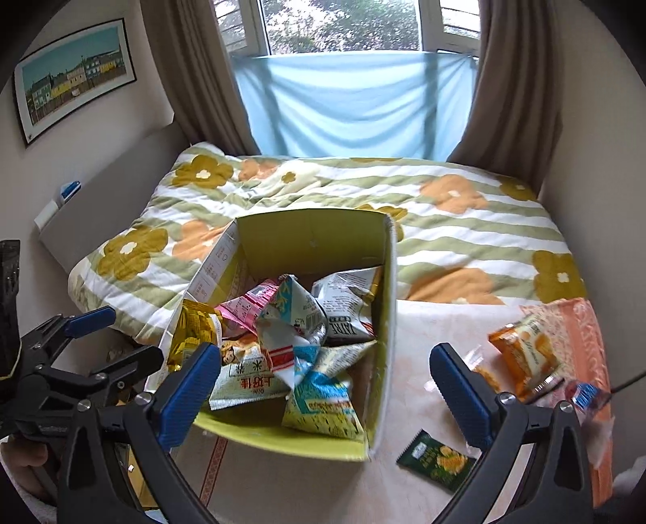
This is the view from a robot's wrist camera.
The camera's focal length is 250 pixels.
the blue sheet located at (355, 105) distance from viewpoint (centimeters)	112.9
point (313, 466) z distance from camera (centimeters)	24.2
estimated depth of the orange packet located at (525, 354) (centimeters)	23.8
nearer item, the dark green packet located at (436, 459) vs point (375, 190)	dark green packet located at (436, 459)
